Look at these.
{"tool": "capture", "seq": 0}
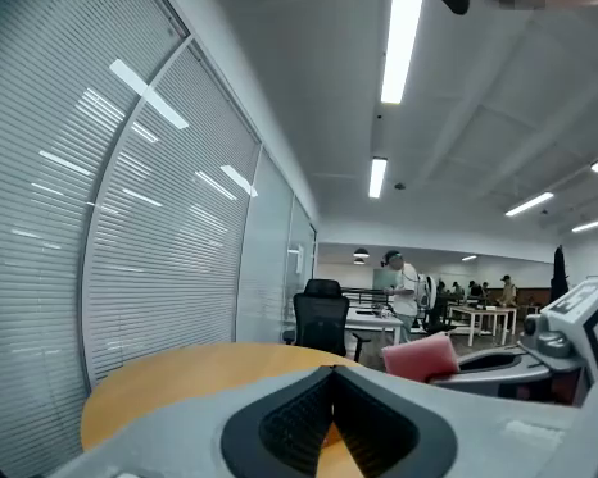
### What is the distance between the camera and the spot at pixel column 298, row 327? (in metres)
1.6 meters

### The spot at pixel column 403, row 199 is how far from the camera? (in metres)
4.7 meters

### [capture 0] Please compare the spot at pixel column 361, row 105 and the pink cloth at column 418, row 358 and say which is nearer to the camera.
the pink cloth at column 418, row 358

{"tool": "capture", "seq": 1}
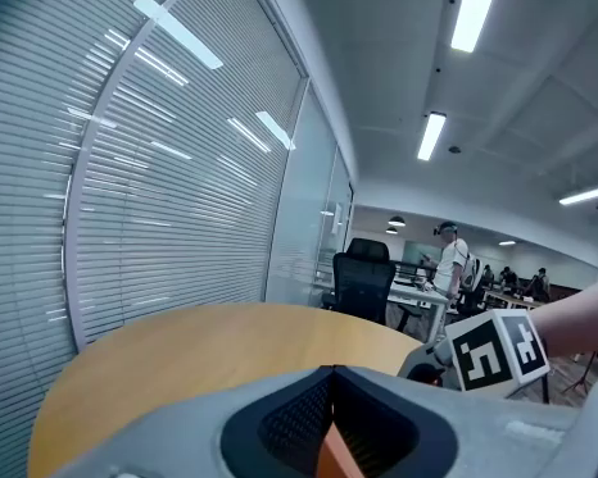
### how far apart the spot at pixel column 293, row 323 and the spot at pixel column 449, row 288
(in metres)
2.2 meters

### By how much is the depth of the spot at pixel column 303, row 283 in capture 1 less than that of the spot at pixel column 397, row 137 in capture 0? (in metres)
1.0 meters

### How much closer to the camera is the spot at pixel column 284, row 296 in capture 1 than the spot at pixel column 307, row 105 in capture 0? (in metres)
1.0 meters

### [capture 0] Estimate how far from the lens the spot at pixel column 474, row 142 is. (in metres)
2.5 meters

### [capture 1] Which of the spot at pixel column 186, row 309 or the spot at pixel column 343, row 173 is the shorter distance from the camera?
the spot at pixel column 186, row 309

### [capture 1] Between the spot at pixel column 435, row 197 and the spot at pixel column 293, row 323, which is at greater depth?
the spot at pixel column 435, row 197

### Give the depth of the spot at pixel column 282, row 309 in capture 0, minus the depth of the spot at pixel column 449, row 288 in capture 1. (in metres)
0.8 meters

